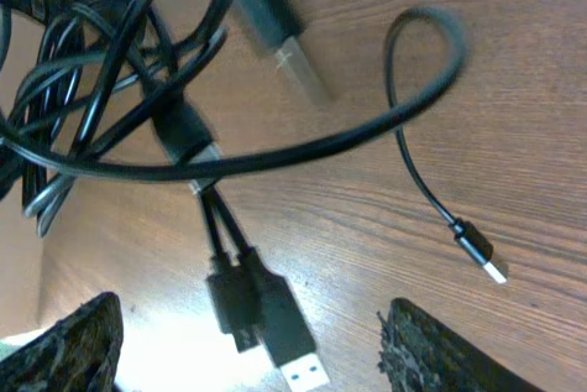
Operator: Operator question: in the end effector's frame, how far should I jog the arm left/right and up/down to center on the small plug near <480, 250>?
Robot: Right by 13.8 cm, down by 7.8 cm
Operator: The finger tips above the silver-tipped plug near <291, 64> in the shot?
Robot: No
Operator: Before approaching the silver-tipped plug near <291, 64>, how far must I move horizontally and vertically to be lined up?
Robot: Right by 3.0 cm, up by 0.3 cm
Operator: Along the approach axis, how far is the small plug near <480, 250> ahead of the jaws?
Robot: About 13.4 cm
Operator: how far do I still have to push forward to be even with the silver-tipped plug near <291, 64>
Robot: About 31.4 cm
